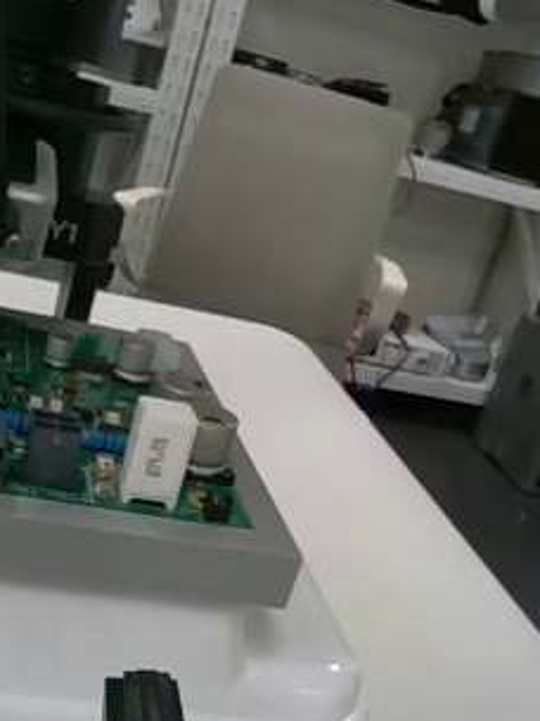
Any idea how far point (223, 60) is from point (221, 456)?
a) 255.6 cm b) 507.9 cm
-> a
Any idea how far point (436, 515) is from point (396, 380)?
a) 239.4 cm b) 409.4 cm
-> a
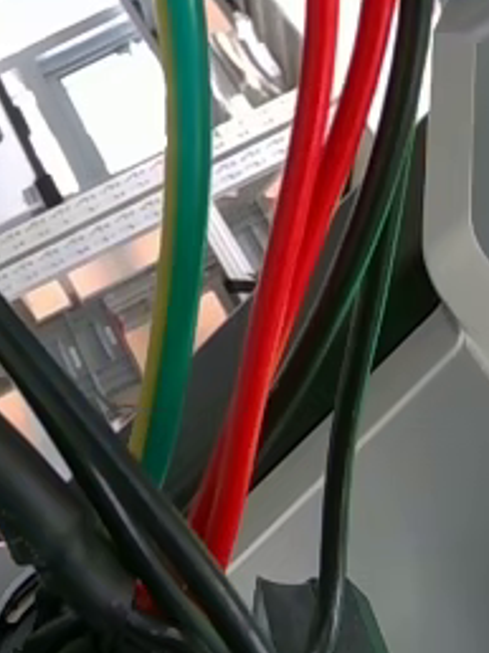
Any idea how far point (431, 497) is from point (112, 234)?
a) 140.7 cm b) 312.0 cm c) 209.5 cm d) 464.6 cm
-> b
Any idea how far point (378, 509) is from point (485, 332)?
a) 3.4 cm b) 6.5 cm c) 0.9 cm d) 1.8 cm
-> a
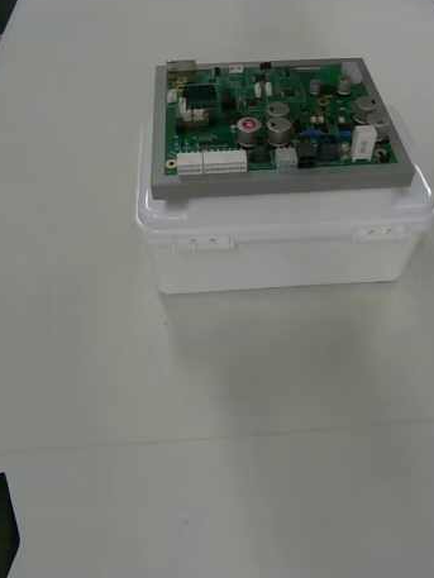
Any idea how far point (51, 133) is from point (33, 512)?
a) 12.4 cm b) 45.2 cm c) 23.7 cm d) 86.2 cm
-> b
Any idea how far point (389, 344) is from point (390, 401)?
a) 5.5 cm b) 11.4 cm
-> a
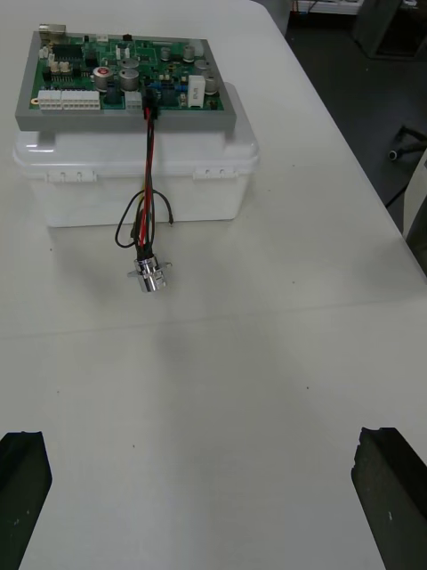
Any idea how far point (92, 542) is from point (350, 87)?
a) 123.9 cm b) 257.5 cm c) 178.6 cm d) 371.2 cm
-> b
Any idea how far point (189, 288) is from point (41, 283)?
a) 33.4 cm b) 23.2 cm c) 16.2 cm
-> c
